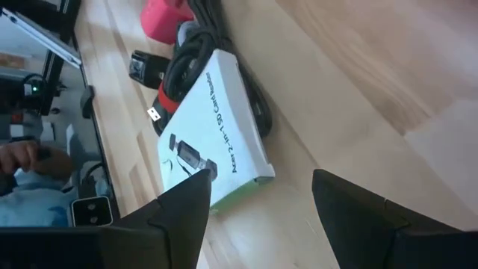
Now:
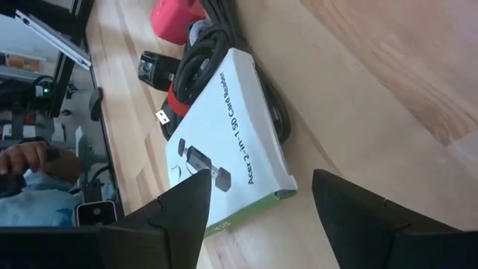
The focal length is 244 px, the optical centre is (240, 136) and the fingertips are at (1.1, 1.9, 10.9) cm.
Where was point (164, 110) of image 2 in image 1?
[155, 107]
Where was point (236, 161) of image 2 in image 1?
[221, 153]
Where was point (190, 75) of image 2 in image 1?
[179, 74]
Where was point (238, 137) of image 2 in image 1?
[223, 131]
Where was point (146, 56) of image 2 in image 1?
[137, 55]
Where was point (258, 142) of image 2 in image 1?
[240, 135]
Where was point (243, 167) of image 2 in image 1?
[228, 158]
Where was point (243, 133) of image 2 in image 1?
[227, 127]
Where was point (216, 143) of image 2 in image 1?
[204, 136]
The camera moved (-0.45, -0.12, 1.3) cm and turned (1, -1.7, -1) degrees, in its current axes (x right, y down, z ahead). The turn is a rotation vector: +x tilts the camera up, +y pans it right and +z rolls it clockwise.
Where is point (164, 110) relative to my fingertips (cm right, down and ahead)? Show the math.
Same point in image 1: (155, 107)
Lens distortion: small
Without the rotation = (155, 107) rotated by (-1, 1.7, 1) degrees = (164, 110)
Shift in x = 164 - 164 = 0 px, too small to triangulate
Depth by eye ~ 20.5 cm
Right of the camera = (x - centre x) * depth / focal length = (164 - 240) * 20.5 / 244 = -6.4 cm
Down from the camera = (y - centre y) * depth / focal length = (110 - 136) * 20.5 / 244 = -2.2 cm
From the fingertips = (right, down, depth) - fingertips = (-6.4, -2.2, 20.5) - (1.1, 1.9, 10.9) = (-7.5, -4.1, 9.6) cm
Is that point where the fingertips would close? no
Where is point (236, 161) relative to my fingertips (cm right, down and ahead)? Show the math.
Same point in image 1: (221, 153)
Lens distortion: small
Without the rotation = (221, 153) rotated by (-1, 1.7, 1) degrees = (228, 157)
Shift in x = 228 - 236 = -8 px, too small to triangulate
Depth by eye ~ 11.8 cm
Right of the camera = (x - centre x) * depth / focal length = (236 - 240) * 11.8 / 244 = -0.2 cm
Down from the camera = (y - centre y) * depth / focal length = (161 - 136) * 11.8 / 244 = 1.2 cm
From the fingertips = (right, down, depth) - fingertips = (-0.2, 1.2, 11.8) - (1.1, 1.9, 10.9) = (-1.3, -0.7, 0.9) cm
Is that point where the fingertips would close? maybe
